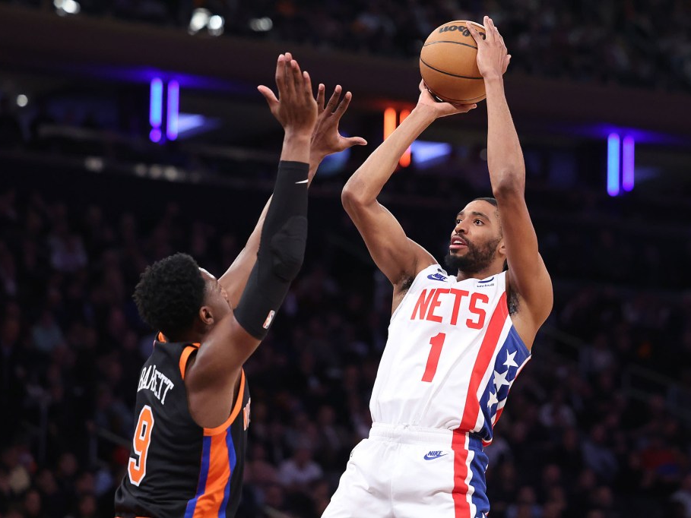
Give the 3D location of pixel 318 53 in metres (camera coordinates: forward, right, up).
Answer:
(16.31, -0.40, 3.08)

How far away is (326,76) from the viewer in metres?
16.3

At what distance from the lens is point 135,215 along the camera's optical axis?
15.5m

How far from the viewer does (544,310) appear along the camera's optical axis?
14.8 ft

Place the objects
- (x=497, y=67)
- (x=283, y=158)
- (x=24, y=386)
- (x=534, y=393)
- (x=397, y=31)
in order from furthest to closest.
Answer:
(x=397, y=31) → (x=534, y=393) → (x=24, y=386) → (x=497, y=67) → (x=283, y=158)

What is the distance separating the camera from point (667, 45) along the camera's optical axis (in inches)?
755

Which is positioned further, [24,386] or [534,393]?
[534,393]

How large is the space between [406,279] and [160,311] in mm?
1587

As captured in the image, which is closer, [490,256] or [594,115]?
[490,256]

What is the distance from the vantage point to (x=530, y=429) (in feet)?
44.5

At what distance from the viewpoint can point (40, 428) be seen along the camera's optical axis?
10.4 metres

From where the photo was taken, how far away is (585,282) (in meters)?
17.6

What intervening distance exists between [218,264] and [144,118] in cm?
406

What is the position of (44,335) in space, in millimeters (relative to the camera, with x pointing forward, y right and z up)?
(11497, -3194, -811)

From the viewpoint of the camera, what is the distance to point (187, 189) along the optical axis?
52.5ft

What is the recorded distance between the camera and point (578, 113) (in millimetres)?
18023

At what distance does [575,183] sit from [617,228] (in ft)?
7.68

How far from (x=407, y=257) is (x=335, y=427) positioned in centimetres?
772

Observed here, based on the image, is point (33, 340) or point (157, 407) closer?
point (157, 407)

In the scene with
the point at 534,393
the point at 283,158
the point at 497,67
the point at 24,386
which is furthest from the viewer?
the point at 534,393

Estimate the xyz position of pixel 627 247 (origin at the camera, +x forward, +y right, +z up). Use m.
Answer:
(18.61, 4.81, 0.19)

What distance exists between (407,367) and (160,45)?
12059 millimetres

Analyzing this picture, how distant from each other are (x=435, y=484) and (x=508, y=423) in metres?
9.62
